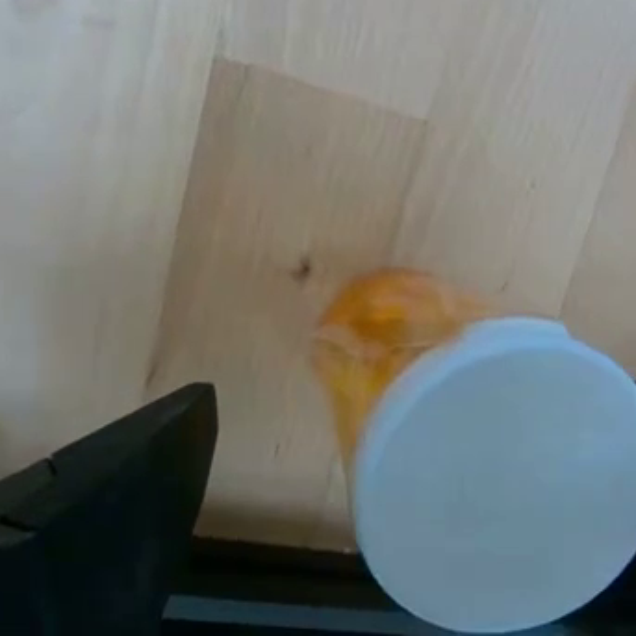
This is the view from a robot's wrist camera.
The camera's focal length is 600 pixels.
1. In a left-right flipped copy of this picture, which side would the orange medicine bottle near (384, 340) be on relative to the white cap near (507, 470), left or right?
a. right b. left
a
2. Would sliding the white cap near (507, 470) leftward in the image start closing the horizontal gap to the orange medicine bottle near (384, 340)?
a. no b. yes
b
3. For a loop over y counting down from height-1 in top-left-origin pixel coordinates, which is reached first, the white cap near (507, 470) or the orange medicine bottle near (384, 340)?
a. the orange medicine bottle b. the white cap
b
